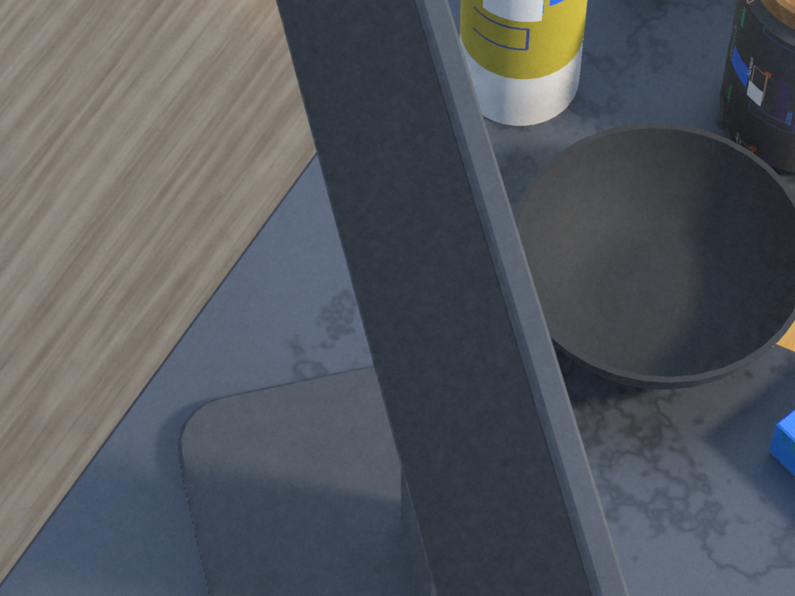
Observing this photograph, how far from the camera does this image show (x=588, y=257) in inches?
53.78

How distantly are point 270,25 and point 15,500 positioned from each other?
1.477 feet

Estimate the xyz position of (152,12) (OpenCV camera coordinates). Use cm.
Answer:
(-19.3, -22.5, 226.1)

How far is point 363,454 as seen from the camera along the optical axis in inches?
51.45

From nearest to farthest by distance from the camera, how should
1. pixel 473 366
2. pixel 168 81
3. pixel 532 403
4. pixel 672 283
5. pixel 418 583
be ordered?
1. pixel 532 403
2. pixel 473 366
3. pixel 418 583
4. pixel 672 283
5. pixel 168 81

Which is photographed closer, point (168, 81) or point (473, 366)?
point (473, 366)

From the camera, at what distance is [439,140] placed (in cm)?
86.7

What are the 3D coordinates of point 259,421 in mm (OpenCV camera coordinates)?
(-63, 56, 1315)

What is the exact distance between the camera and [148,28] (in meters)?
2.253

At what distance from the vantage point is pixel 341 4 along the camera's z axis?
1037 mm

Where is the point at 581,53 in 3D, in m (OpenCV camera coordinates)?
(0.090, -0.120, 1.403)

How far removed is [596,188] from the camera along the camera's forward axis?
1367mm

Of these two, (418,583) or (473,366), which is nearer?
(473,366)

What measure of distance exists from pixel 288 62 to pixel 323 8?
1.144m

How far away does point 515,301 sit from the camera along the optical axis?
31.48 inches

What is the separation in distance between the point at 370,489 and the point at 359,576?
0.043 meters

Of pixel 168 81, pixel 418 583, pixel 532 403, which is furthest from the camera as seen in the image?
pixel 168 81

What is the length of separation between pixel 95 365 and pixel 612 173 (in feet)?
2.652

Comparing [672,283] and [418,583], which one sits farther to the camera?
[672,283]

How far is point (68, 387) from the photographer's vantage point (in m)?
2.091

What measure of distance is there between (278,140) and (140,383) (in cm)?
23.3

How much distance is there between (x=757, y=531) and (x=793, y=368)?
0.087 metres

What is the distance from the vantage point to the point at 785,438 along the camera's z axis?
129.6 cm
